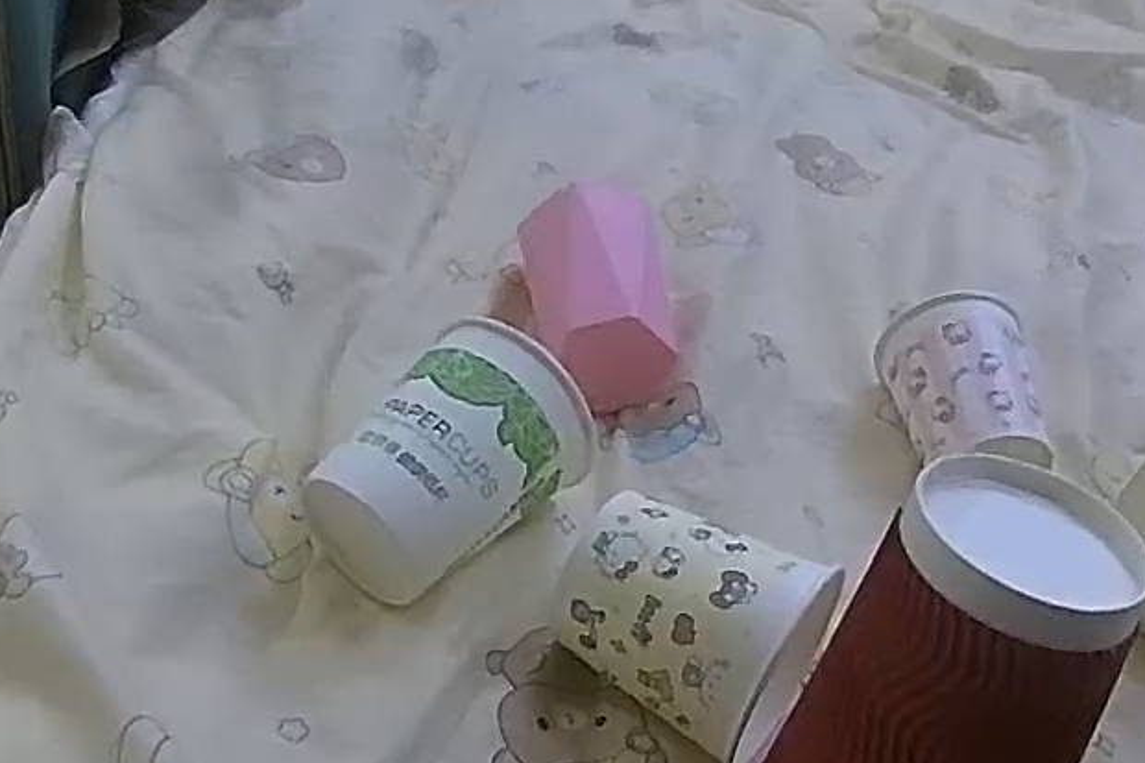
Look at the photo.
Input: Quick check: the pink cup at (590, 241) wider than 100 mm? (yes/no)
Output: No.
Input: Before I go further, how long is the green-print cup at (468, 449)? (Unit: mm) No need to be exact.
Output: Approx. 99 mm.
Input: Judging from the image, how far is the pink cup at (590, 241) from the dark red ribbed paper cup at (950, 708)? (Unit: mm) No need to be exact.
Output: Approx. 304 mm.
